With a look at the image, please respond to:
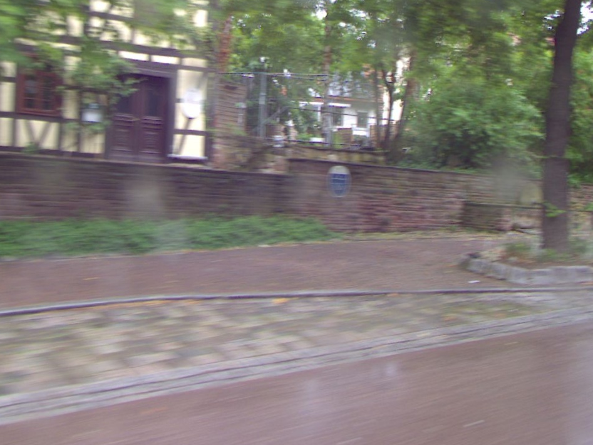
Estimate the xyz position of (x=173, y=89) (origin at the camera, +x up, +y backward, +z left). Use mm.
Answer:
(3211, -15126, 3107)

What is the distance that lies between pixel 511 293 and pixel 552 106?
3084mm

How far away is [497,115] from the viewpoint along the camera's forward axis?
16.9m

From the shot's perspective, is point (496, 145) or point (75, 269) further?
point (496, 145)

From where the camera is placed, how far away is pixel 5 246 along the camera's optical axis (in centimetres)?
849

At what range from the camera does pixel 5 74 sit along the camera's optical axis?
41.8 ft

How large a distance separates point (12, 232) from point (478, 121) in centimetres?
1183

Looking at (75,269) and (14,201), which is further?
(14,201)

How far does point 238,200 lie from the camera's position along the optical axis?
38.5 feet

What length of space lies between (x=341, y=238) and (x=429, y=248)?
4.82 ft

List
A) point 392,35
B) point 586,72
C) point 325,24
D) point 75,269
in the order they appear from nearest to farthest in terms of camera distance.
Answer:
point 75,269 → point 325,24 → point 392,35 → point 586,72

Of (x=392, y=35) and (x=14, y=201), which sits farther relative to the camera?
(x=392, y=35)

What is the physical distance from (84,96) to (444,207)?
348 inches

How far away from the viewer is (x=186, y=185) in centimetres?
1105

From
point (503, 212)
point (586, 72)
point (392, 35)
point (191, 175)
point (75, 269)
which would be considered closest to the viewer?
point (75, 269)

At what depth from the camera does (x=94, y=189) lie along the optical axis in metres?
10.0

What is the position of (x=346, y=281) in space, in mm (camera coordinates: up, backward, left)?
(-710, -8194, -620)

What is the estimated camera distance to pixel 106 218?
10006 mm

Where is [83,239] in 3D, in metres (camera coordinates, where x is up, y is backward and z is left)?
(-0.25, -9.15, 3.26)

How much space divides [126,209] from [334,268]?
3881 millimetres

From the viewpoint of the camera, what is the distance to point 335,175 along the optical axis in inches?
516

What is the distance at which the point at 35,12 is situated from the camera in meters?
8.33

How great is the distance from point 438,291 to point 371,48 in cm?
508
